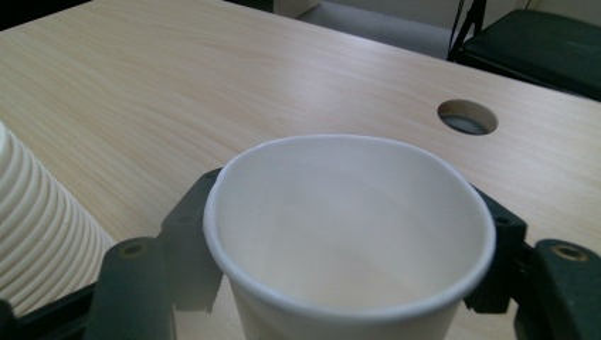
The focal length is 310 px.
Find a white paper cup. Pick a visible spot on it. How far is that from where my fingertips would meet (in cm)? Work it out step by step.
Where the fingertips would meet: at (324, 187), depth: about 11.2 cm
White paper cup: at (349, 230), depth: about 9.6 cm
Ahead = object depth - fingertip depth = 9.6 - 11.2 = -1.6 cm
Right of the fingertips: about 0.7 cm
Down from the fingertips: about 1.2 cm
Total distance = sqrt(ahead^2 + right^2 + down^2) = sqrt((-1.6)^2 + 0.7^2 + 1.2^2) = 2.1 cm
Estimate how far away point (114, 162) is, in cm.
23.7
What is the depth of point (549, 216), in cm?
19.9
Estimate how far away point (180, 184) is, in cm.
22.1
